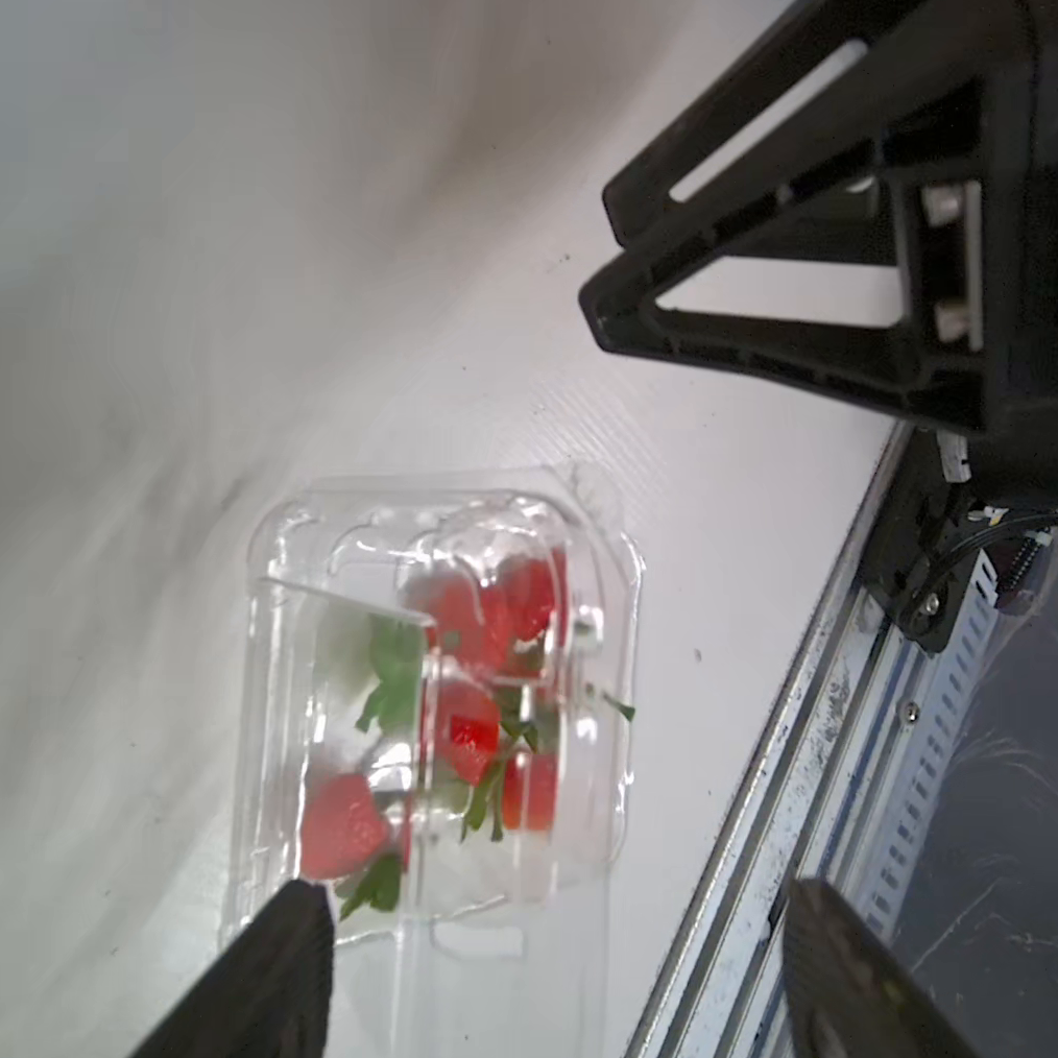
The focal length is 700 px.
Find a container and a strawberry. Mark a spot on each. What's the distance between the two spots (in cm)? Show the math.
Container: at (440, 596), depth ~ 20.6 cm
Strawberry: at (343, 831), depth ~ 19.1 cm
Offset across the image ~ 6.3 cm
Depth offset = 20.6 - 19.1 = 1.5 cm
Distance = sqrt(offset across the image**2 + depth offset**2) = sqrt(6.3**2 + 1.5**2) = 6.5 cm
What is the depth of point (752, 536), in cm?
27.7
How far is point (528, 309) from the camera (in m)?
0.220
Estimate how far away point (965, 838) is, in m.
0.366
